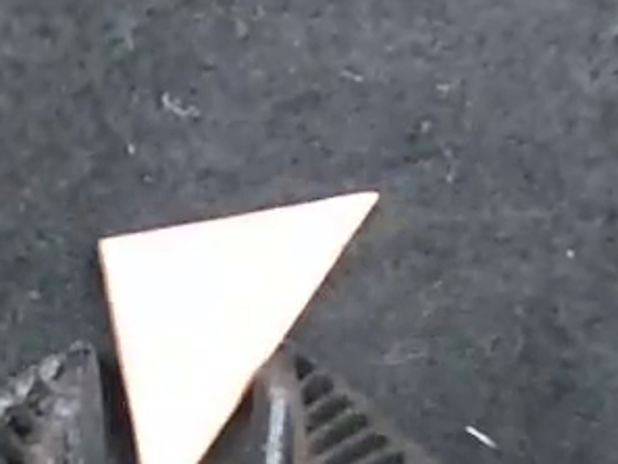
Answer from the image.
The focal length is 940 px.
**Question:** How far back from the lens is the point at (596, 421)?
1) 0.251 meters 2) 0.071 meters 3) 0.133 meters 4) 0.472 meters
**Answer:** 3)

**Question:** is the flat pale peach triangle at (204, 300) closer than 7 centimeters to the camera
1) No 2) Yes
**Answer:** 1)

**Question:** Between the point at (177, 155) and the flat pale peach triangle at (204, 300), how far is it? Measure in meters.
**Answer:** 0.018 meters

